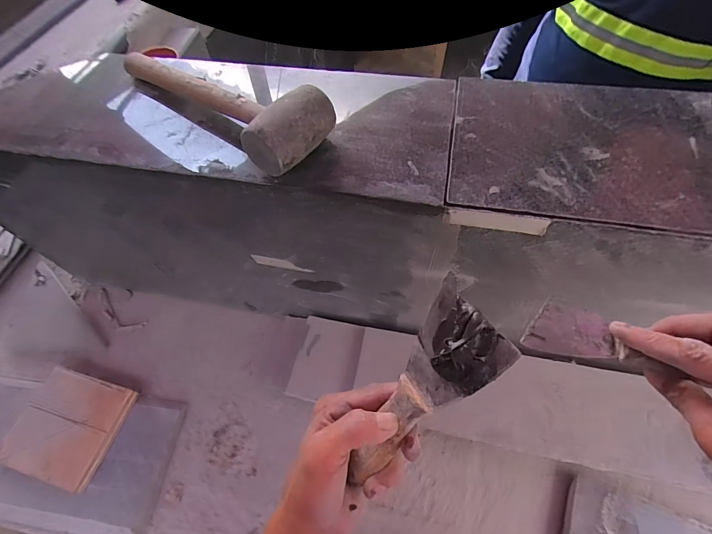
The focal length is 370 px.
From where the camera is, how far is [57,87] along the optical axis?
0.550 metres

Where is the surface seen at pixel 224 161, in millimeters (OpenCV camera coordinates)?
(-153, -123, 427)

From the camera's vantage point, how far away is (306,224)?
457 mm

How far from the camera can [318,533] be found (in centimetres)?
27.5

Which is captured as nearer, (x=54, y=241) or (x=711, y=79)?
(x=711, y=79)

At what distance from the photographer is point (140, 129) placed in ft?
1.528

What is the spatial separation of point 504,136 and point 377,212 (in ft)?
0.578

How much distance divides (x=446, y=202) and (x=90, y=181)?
453 millimetres

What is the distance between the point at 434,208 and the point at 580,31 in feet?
1.662

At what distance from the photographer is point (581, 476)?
58.1cm

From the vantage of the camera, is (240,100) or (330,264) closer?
(240,100)

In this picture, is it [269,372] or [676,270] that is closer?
[676,270]

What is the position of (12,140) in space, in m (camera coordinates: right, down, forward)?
(-0.438, -0.162, 0.468)

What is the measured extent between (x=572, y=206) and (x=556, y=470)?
48.3 cm

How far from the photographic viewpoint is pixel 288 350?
2.316ft

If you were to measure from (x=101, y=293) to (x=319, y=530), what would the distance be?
79.0 cm

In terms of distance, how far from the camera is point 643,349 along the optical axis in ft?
0.902

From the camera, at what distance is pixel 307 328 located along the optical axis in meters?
0.691

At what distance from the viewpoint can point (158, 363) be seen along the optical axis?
74.1cm

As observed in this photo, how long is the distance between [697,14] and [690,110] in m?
0.256

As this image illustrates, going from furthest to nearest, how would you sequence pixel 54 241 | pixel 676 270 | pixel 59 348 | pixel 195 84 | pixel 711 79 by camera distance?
pixel 59 348
pixel 54 241
pixel 711 79
pixel 195 84
pixel 676 270

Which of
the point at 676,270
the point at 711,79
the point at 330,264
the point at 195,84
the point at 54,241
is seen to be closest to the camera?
the point at 676,270

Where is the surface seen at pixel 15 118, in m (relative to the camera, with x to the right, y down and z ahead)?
(-0.462, -0.201, 0.496)
